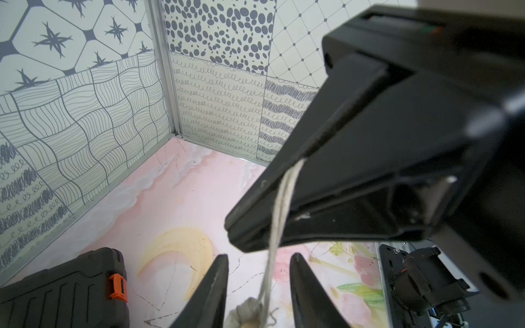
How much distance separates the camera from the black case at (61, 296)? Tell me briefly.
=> It's 273 millimetres away.
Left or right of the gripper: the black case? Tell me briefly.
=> I'd say left.
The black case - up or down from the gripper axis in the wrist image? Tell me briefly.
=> Down from the camera's view.
